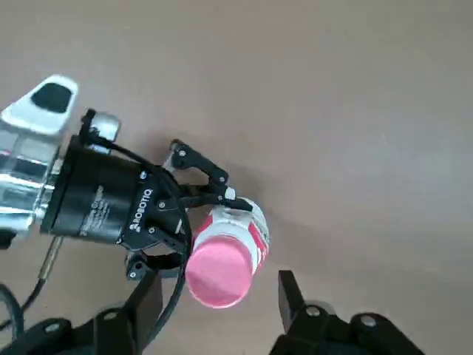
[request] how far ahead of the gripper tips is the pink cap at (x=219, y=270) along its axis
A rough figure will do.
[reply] That'd be 2 centimeters.
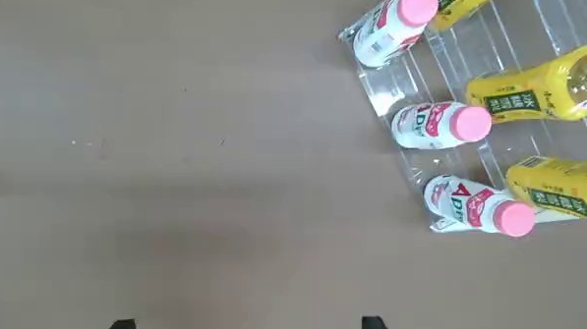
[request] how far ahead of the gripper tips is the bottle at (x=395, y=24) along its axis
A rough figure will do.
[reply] That'd be 30 centimeters.
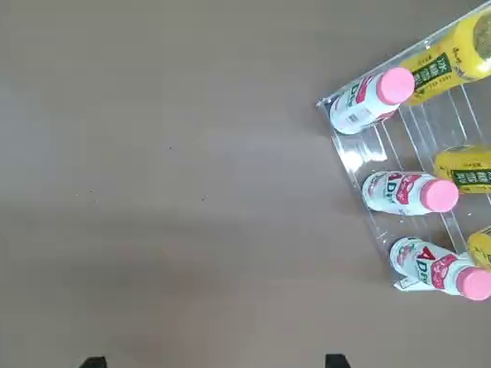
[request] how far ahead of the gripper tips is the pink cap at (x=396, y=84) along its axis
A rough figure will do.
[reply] That'd be 29 centimeters.
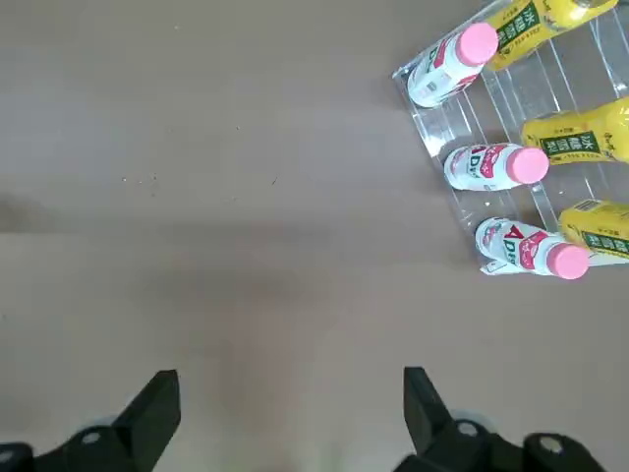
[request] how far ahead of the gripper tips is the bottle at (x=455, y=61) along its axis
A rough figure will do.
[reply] That'd be 29 centimeters.
